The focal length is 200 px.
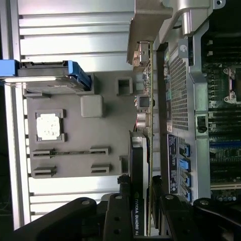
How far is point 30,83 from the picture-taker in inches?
10.73

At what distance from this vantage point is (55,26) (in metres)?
0.403

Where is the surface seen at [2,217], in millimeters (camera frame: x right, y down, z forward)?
(-763, 627, 1294)

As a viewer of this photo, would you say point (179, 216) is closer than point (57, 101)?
Yes

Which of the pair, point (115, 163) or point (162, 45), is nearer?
point (162, 45)

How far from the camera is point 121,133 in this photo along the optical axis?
40.0cm

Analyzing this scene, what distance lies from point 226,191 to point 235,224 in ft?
1.171

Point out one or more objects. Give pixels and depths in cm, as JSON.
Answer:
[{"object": "gpu", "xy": [138, 150], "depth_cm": 14.0}, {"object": "fixture", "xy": [74, 165], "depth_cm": 40.2}]

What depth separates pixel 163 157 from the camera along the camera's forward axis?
0.387 meters

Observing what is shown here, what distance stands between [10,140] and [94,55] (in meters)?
0.244

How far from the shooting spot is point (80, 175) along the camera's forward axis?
40.2 centimetres

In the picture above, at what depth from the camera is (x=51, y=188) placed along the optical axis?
0.413 metres

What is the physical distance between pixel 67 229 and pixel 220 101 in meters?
0.376

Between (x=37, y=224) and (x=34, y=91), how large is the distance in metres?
0.297

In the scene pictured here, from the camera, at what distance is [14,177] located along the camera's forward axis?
41.0 centimetres

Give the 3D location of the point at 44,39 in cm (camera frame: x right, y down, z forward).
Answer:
(-15.3, -16.4, 40.5)

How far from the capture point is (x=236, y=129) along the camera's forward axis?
1.244ft
